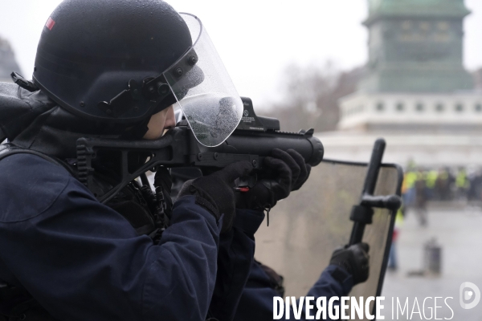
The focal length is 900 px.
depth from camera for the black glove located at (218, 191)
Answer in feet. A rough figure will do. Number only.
6
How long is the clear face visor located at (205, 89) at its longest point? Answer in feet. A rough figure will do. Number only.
1
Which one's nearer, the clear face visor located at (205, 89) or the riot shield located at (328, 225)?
clear face visor
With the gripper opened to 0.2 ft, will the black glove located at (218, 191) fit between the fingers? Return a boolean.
false
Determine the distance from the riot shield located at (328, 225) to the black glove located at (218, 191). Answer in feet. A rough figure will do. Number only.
2
